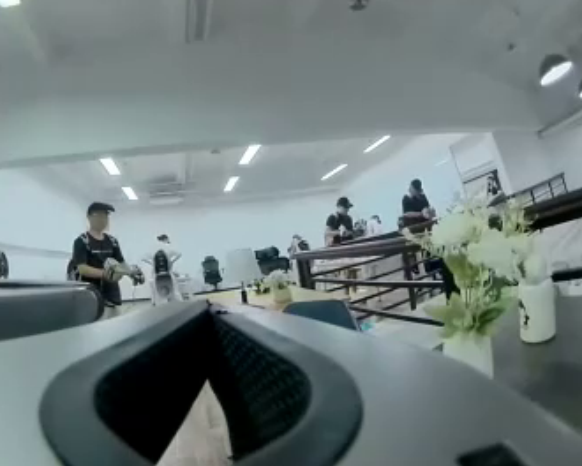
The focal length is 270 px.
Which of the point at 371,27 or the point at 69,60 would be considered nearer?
the point at 69,60

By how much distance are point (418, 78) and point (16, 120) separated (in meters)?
5.082

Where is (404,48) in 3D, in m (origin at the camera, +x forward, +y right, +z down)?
(3.357, 1.831, -2.523)

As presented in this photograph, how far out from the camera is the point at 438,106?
11.703 feet

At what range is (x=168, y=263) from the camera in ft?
14.617

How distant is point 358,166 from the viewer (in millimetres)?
5818

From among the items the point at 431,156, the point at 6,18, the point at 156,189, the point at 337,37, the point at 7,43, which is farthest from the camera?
the point at 431,156

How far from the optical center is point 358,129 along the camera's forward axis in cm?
298.4

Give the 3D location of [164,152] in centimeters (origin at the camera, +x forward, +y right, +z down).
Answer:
(225.6, -118.7, -74.8)

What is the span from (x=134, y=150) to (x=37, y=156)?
3.234 ft

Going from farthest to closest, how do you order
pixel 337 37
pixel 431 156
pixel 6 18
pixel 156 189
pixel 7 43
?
pixel 431 156 → pixel 156 189 → pixel 337 37 → pixel 7 43 → pixel 6 18

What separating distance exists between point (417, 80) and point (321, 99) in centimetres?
172.4

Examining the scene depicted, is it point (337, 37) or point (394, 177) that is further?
point (394, 177)

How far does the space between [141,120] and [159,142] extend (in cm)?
28.5

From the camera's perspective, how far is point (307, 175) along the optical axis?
556.0 centimetres

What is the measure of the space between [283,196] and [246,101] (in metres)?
3.432

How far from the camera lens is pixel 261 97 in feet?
8.279

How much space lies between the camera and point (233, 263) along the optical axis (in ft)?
4.730

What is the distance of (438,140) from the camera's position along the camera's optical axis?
5350 mm

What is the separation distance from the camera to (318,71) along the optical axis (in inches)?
109.68

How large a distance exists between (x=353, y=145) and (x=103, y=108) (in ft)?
14.863

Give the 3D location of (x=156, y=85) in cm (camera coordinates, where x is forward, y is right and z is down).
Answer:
(209.6, -127.5, -143.2)

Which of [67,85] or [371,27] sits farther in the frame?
[371,27]
